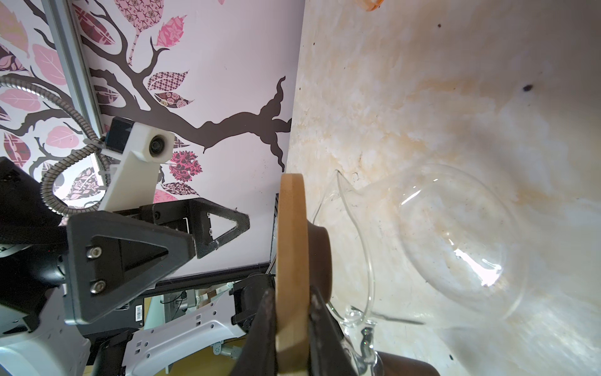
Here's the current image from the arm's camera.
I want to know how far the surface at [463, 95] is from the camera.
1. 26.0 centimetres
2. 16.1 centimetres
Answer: 2
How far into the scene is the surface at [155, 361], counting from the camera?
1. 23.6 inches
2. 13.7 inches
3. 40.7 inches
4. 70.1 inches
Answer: 2
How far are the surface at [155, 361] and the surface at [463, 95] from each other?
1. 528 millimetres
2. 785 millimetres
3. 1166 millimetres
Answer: 1
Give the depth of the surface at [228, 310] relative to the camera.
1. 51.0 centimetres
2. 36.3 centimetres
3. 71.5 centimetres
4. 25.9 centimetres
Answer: 2
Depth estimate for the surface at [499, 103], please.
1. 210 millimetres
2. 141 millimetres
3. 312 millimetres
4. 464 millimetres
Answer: 2
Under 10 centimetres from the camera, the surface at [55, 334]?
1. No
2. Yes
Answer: 1
